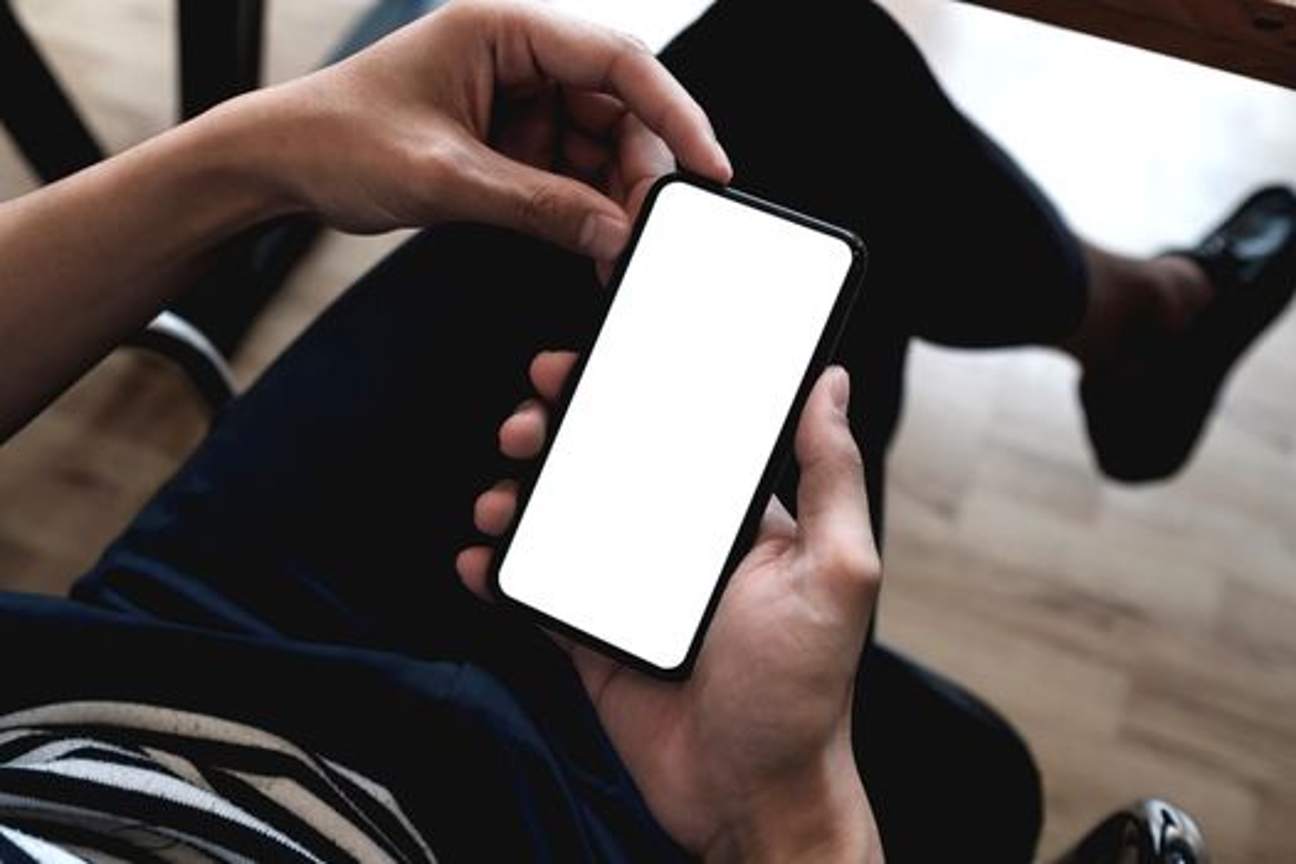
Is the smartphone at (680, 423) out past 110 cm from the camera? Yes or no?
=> no
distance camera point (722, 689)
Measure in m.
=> 0.437 m.
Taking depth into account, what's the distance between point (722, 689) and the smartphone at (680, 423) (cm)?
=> Around 8.2 cm, point to point.
